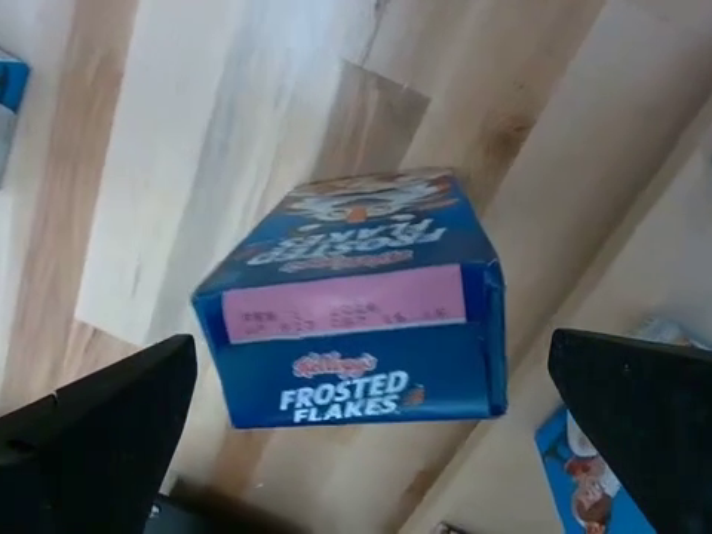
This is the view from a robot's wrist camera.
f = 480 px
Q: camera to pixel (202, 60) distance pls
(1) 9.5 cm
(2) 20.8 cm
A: 2
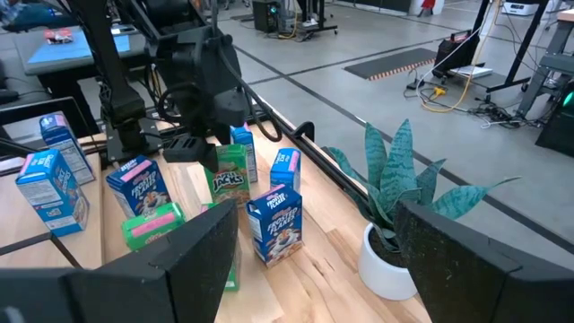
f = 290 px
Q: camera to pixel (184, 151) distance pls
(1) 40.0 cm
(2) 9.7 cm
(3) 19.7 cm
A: 1
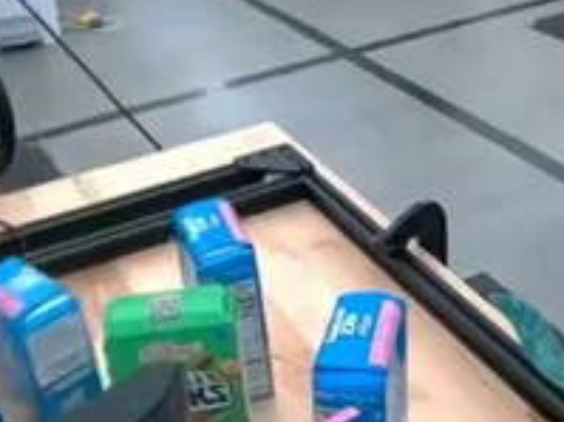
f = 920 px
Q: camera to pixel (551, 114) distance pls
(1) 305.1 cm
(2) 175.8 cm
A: 1
